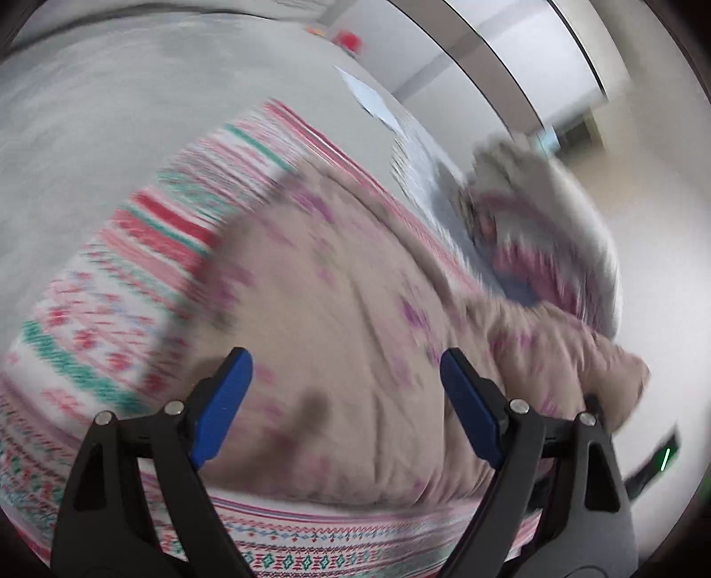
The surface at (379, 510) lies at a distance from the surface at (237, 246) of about 25 cm.
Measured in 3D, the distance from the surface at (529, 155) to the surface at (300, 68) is 62 cm.
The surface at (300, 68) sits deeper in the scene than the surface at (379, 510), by 35 cm.
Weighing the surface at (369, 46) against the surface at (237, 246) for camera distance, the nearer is the surface at (237, 246).
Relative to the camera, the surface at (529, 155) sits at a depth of 52 cm.
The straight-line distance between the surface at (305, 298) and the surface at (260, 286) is 3 cm.
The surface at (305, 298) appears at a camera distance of 18 cm.
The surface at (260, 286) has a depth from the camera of 16 cm.
